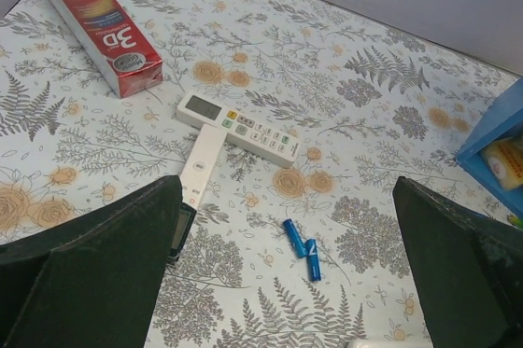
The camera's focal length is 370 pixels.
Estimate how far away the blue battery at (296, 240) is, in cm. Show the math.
Actual size ≈ 4.3 cm
Endpoints: (287, 219), (303, 257)
Apparent size = √((303 − 287)² + (257 − 219)²) = 41 px
Distance from the camera = focal length × actual size / apparent size = 370 × 4.3 / 41 = 38.8 cm
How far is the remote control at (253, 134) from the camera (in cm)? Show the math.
Actual size ≈ 14.8 cm
Endpoints: (181, 101), (297, 155)
Apparent size = √((297 − 181)² + (155 − 101)²) = 128 px
Distance from the camera = focal length × actual size / apparent size = 370 × 14.8 / 128 = 42.8 cm
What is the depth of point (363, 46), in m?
0.611
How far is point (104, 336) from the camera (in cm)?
8.9
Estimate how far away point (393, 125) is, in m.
0.533
